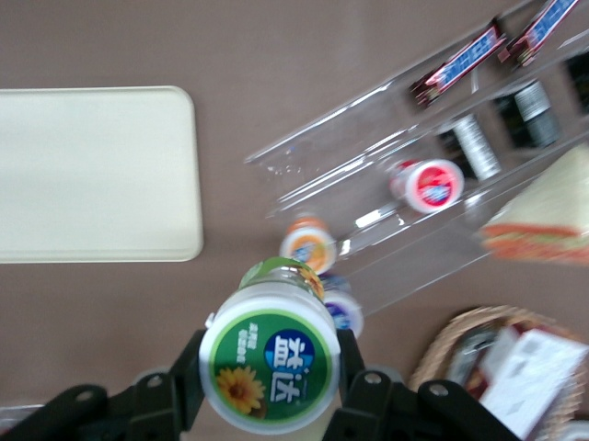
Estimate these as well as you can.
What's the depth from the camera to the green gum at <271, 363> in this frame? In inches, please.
The range from the camera to the green gum at <271, 363> is 5.1 in.
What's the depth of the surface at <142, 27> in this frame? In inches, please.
The range from the camera to the surface at <142, 27> is 20.0 in.
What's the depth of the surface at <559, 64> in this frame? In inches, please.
The range from the camera to the surface at <559, 64> is 19.7 in.
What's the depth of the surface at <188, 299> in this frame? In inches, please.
The range from the camera to the surface at <188, 299> is 22.8 in.
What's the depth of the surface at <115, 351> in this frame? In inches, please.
The range from the camera to the surface at <115, 351> is 23.4 in.
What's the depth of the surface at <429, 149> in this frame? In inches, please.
The range from the camera to the surface at <429, 149> is 20.7 in.
